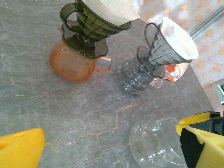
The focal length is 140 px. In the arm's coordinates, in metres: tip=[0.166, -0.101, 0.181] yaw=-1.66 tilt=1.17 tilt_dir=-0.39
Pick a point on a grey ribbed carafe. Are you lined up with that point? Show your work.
Grey ribbed carafe: pixel (134, 77)
Going straight down, the gripper lands at: (50, 161)
Offset right in the image: about 0.144 m
Offset up in the image: about 0.189 m
Image right, in the arm's axes = (cos(yaw), sin(yaw)) = (cos(-1.66), sin(-1.66)) = (-0.089, -0.996)
Image up, in the arm's axes = (-sin(yaw), cos(yaw)) = (0.996, -0.089)
Move = offset right * image right + offset up * image up = 0.144 * (-0.089, -0.996) + 0.189 * (0.996, -0.089) = (0.175, -0.160) m
Target = tip + move = (0.166, -0.101) + (0.175, -0.160) = (0.341, -0.261) m
Distance to move = sqrt(0.175^2 + (-0.160)^2) = 0.237 m
Lined up (within 0.02 m)? 0.237 >= 0.02, so no
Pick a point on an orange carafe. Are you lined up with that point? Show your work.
Orange carafe: pixel (75, 63)
Going straight down, the gripper lands at: (50, 161)
Offset right in the image: about 0.005 m
Offset up in the image: about 0.205 m
Image right, in the arm's axes = (cos(yaw), sin(yaw)) = (cos(-1.66), sin(-1.66)) = (-0.089, -0.996)
Image up, in the arm's axes = (-sin(yaw), cos(yaw)) = (0.996, -0.089)
Move = offset right * image right + offset up * image up = 0.005 * (-0.089, -0.996) + 0.205 * (0.996, -0.089) = (0.204, -0.023) m
Target = tip + move = (0.166, -0.101) + (0.204, -0.023) = (0.370, -0.124) m
Distance to move = sqrt(0.204^2 + (-0.023)^2) = 0.205 m
Lined up (within 0.02 m)? 0.205 >= 0.02, so no
